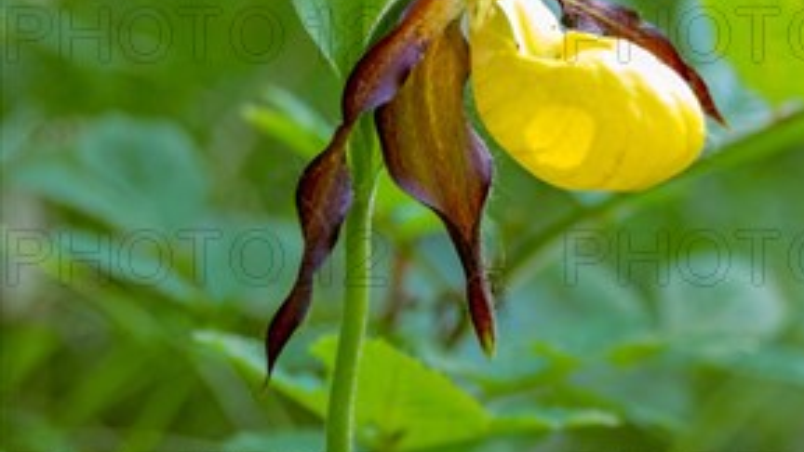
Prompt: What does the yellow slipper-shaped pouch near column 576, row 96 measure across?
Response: About 19 millimetres.

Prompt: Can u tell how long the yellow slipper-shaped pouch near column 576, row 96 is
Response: About 32 millimetres.

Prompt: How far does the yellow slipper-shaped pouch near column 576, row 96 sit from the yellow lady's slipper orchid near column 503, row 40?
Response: About 14 millimetres.

